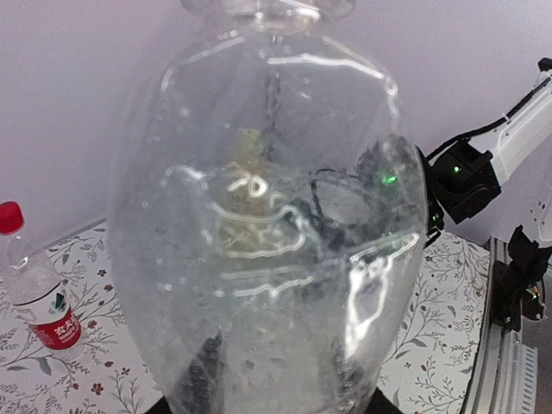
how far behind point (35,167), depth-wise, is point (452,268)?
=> Roughly 10 centimeters.
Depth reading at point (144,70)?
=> Roughly 53 centimeters.
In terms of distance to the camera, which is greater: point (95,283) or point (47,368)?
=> Point (95,283).
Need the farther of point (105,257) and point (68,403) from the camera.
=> Point (105,257).
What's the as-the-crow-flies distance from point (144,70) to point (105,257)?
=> Roughly 38 centimeters.
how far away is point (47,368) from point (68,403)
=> Roughly 6 centimeters.
